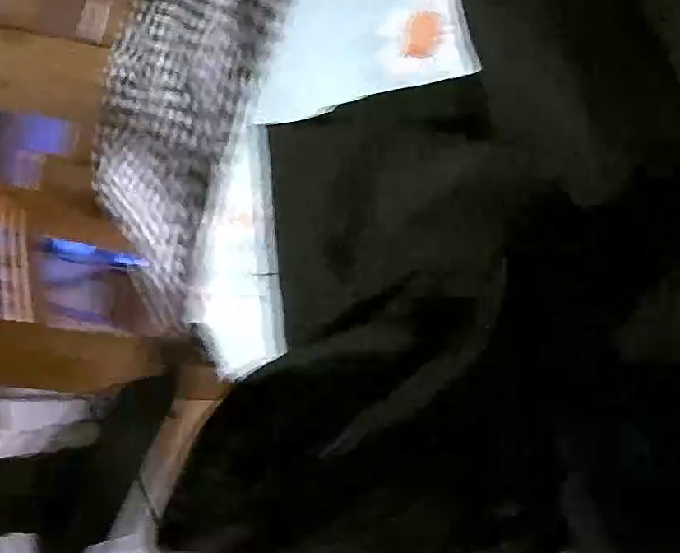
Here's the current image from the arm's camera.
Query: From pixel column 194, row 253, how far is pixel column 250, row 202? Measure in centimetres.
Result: 9.2 centimetres
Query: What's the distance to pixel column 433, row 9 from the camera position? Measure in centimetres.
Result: 22.8 centimetres
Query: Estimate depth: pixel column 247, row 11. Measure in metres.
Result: 0.339 metres
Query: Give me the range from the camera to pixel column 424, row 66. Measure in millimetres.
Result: 235 millimetres
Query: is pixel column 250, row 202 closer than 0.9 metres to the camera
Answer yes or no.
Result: Yes
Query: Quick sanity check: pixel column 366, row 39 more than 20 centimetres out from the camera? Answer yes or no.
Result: Yes
